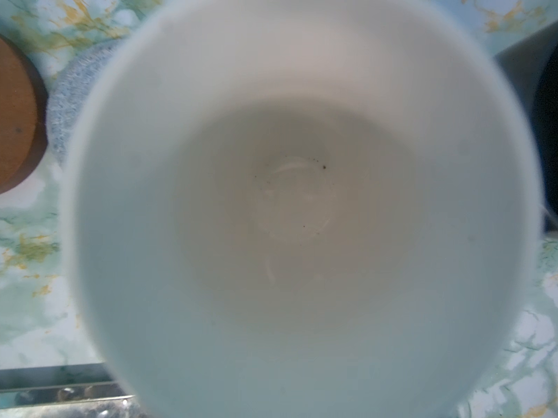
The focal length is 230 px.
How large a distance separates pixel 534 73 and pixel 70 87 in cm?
24.5

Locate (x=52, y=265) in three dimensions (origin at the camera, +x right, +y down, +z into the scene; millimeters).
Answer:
(-164, 38, 171)

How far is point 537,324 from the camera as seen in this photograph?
20.9 centimetres

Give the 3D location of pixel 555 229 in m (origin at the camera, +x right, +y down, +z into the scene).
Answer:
(0.111, 0.008, 0.092)

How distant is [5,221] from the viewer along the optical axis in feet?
0.547

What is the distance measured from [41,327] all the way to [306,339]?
21.6 centimetres

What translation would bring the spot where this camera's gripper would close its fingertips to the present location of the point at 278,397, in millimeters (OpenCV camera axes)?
(-2, -8, -41)

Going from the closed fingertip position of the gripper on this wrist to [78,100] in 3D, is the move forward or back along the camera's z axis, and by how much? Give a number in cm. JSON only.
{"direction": "forward", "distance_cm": 6.0}

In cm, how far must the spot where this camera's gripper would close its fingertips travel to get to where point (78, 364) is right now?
18.2

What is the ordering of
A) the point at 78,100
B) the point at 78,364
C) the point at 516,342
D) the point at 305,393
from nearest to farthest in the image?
1. the point at 305,393
2. the point at 78,100
3. the point at 78,364
4. the point at 516,342

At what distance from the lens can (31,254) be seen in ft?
0.556

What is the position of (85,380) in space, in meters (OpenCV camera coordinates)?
(-0.143, 0.118, 0.177)

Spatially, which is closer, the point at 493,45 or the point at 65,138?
the point at 65,138

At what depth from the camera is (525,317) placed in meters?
0.207

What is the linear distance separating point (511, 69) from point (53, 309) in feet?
0.984

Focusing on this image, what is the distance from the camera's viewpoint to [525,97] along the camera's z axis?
85mm

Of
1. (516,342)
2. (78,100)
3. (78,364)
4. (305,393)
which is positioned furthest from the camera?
(516,342)

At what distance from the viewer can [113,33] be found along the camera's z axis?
6.32 inches

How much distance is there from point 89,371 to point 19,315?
0.063 m

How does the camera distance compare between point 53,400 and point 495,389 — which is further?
point 495,389

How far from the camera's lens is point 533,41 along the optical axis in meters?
0.092

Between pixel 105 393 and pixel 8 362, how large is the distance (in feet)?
0.238

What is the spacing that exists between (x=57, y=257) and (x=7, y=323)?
0.057m

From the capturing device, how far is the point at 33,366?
17.6 cm

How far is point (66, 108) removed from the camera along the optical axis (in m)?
0.156

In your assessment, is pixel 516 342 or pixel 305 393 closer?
pixel 305 393

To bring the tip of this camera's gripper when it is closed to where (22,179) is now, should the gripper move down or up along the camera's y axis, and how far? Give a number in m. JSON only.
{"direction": "up", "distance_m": 0.067}
